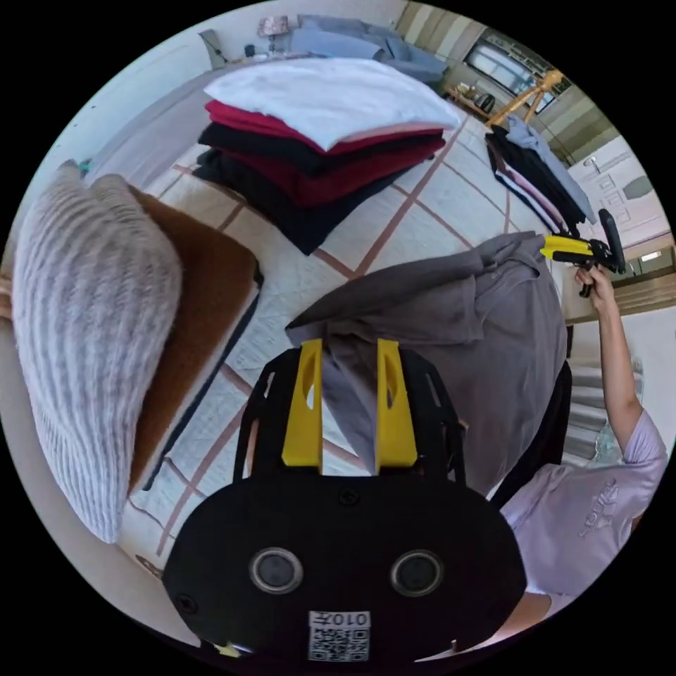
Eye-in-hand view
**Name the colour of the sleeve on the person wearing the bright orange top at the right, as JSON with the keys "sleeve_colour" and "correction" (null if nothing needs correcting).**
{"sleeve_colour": "pale lilac", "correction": "The person's top is pale lilac, not bright orange."}

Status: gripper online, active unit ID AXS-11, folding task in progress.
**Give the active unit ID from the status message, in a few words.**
AXS-11

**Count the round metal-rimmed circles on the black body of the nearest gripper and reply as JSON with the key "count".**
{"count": 2}

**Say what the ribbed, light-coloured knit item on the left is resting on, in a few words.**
a folded brown item

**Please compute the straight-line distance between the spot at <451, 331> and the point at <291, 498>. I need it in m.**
Estimated: 0.268 m.

